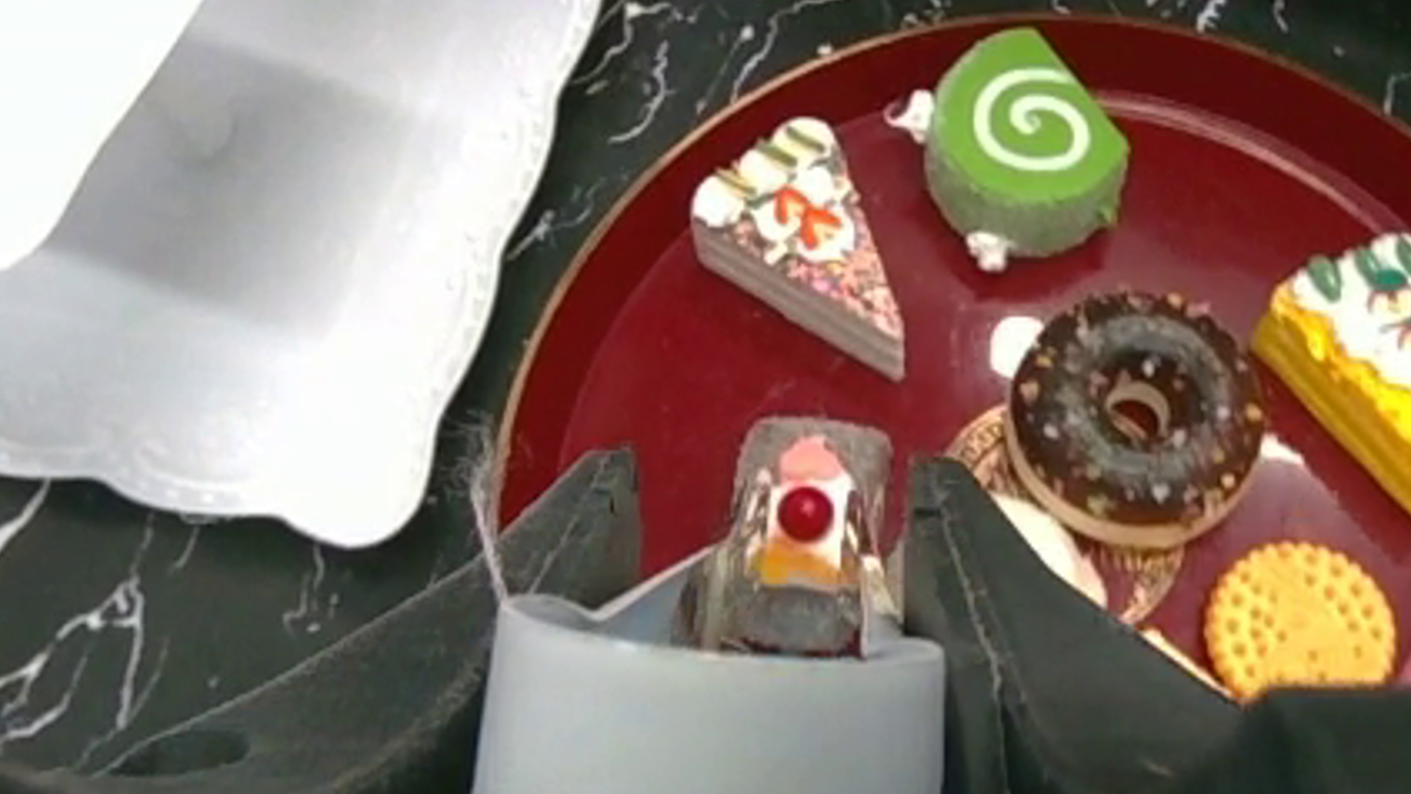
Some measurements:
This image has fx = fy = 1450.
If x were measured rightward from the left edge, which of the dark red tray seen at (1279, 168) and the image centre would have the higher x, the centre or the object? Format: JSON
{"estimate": "the object"}

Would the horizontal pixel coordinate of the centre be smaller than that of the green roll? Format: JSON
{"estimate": "yes"}

